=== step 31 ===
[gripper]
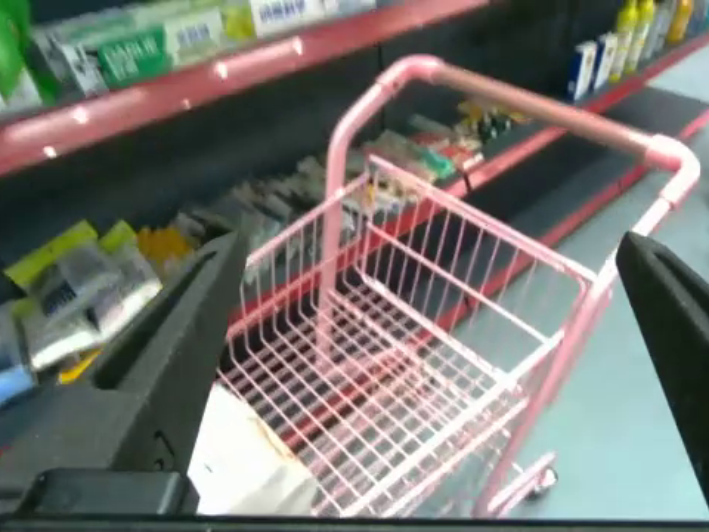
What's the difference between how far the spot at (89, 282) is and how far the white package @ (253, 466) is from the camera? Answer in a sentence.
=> The depth gap between the white package @ (253, 466) and the farther spot at (89, 282) is 400 mm.
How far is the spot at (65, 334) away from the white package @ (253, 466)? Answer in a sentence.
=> The spot at (65, 334) and the white package @ (253, 466) sit about 558 mm from each other.
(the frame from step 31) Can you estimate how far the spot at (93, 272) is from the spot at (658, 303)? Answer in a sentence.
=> Going straight from the spot at (658, 303) to the spot at (93, 272) covers 913 mm.
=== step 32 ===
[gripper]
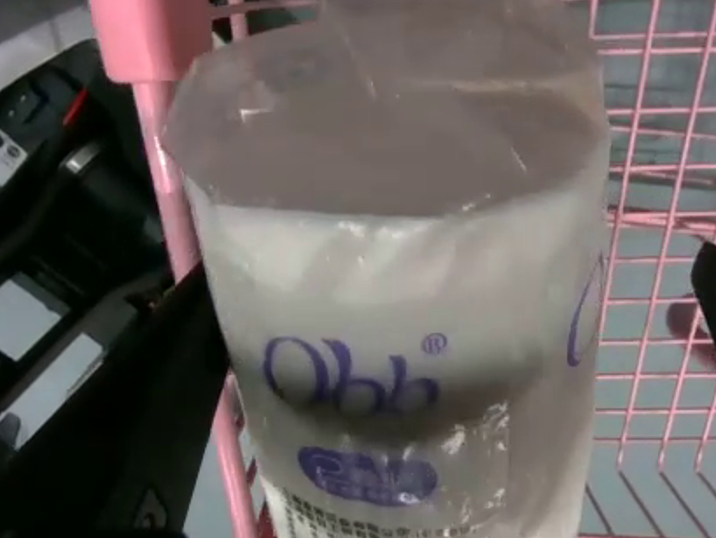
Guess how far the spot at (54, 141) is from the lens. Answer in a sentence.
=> The camera is separated from the spot at (54, 141) by 670 mm.
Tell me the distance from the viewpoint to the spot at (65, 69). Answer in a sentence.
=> From where the picture was taken, the spot at (65, 69) is about 623 mm away.
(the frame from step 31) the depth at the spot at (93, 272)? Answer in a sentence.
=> The distance between the lens and the spot at (93, 272) is 861 mm.
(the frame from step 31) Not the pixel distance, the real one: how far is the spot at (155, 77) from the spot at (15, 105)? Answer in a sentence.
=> Between the spot at (155, 77) and the spot at (15, 105), the distance is 148 mm.
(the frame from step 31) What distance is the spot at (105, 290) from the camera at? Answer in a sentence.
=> Relative to the camera, the spot at (105, 290) sits at a depth of 862 mm.
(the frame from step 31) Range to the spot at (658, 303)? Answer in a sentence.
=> The range from the camera to the spot at (658, 303) is 105 mm.
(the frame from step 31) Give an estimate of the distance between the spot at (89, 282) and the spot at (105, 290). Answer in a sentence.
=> The vector from the spot at (89, 282) to the spot at (105, 290) has a length of 27 mm.
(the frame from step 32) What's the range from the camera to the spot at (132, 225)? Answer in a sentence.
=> Relative to the camera, the spot at (132, 225) sits at a depth of 713 mm.
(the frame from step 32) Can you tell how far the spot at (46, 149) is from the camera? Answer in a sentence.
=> As far as I can tell, the spot at (46, 149) is 677 mm from the camera.
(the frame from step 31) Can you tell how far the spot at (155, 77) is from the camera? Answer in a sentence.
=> The spot at (155, 77) lies at roughly 606 mm from the camera.
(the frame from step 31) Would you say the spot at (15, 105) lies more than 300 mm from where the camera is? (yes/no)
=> Yes.
